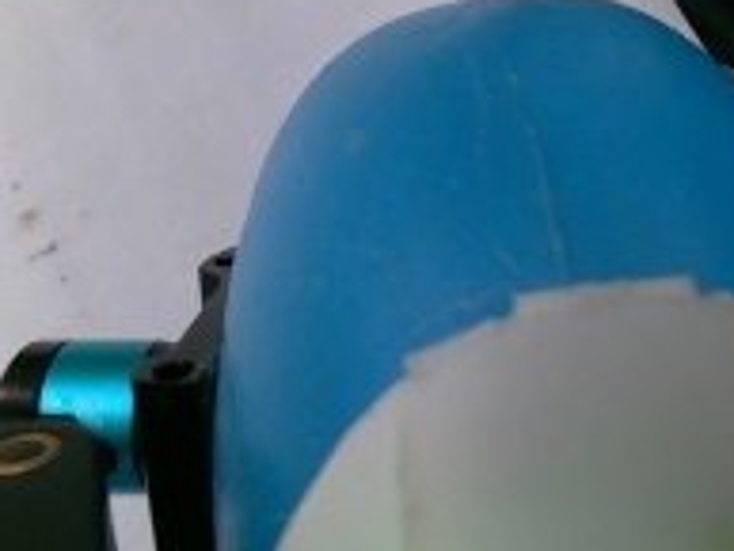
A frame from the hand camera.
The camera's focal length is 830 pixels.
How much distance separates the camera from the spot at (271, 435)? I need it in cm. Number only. 8.4
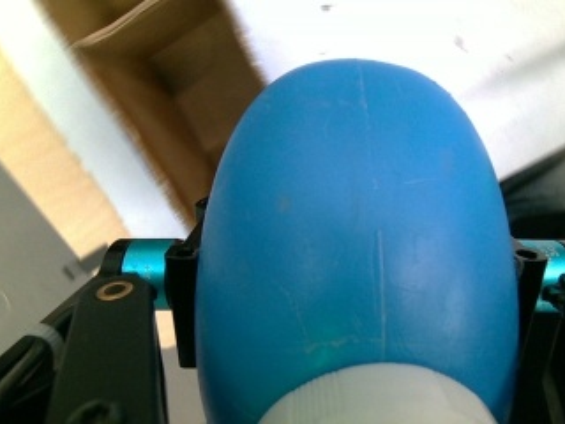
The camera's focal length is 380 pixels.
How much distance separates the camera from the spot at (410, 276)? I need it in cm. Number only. 6.4
